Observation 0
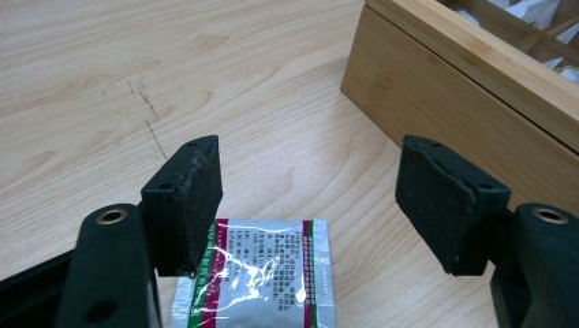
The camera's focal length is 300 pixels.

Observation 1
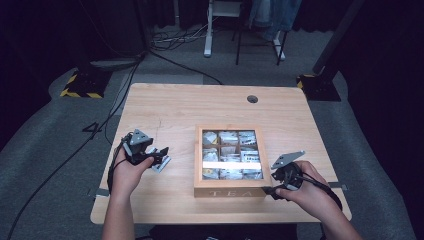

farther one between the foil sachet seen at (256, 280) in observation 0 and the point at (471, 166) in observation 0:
foil sachet seen at (256, 280) in observation 0
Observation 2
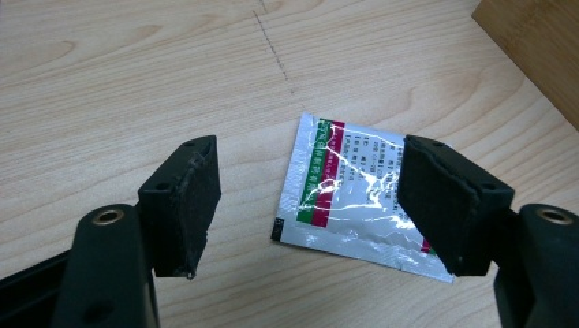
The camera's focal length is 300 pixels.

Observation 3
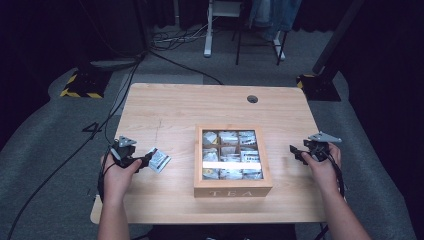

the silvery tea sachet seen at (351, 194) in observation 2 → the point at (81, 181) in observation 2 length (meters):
0.128
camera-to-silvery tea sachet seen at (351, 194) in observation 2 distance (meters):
0.138
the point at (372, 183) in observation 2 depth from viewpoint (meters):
0.140
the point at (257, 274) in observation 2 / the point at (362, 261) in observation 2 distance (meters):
0.047
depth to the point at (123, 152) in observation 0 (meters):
0.203
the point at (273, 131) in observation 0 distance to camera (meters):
0.222
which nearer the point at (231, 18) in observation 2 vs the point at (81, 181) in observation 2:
point at (81, 181) in observation 2
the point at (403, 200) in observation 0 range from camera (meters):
0.102
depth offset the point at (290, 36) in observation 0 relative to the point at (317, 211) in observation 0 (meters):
0.101
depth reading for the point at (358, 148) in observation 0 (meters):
0.218
